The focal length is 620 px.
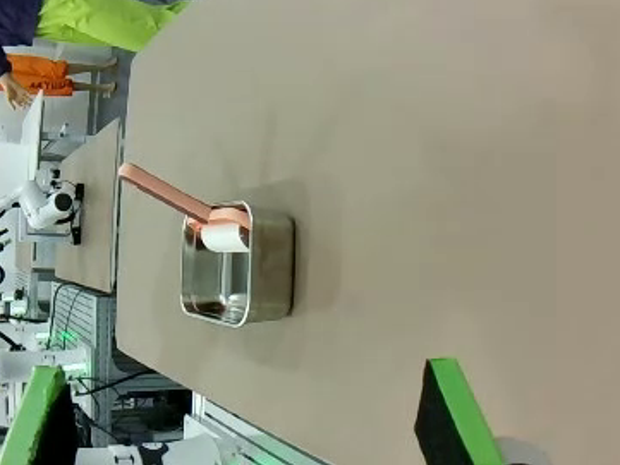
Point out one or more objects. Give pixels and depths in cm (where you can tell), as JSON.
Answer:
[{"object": "table", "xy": [529, 54], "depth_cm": 39.1}, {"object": "pan", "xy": [237, 265]}]

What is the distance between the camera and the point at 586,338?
13.55 inches

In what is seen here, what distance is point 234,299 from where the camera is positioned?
730 millimetres

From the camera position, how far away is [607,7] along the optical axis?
0.338 meters

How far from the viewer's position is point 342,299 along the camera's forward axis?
0.555 meters

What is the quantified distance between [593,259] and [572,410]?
91mm

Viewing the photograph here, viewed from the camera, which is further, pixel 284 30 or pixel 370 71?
pixel 284 30

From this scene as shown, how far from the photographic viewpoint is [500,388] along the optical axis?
0.397m

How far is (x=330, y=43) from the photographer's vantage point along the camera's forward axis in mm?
593

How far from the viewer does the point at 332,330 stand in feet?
1.854

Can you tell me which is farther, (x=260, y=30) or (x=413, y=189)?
(x=260, y=30)

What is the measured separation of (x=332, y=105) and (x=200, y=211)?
0.184 m

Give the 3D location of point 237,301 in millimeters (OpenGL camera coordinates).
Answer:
(-82, -79, -711)

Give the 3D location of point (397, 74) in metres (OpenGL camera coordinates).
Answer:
(0.074, 0.131, -0.507)

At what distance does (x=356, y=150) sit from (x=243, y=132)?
0.234 metres

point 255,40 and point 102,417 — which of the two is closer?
point 255,40

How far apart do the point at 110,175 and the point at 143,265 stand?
44.57 inches

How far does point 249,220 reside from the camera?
61.4cm
